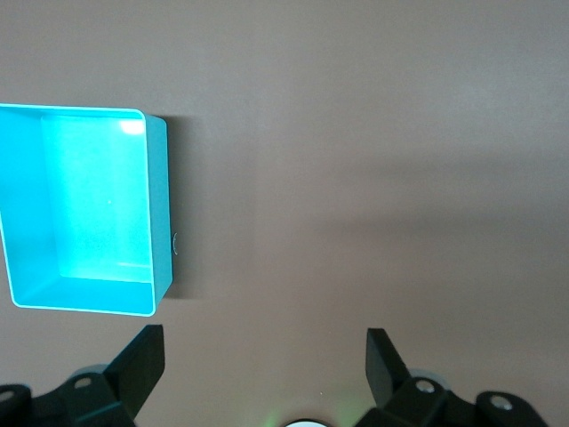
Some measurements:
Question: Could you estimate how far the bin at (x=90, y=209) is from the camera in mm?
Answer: 624

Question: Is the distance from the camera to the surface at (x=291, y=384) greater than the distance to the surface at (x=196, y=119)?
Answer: yep

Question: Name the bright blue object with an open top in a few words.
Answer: an empty bin

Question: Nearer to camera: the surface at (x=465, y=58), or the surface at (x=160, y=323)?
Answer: surface at (x=465, y=58)

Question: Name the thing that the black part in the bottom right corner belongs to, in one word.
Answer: gripper

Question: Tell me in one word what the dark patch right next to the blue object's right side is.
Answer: shadow

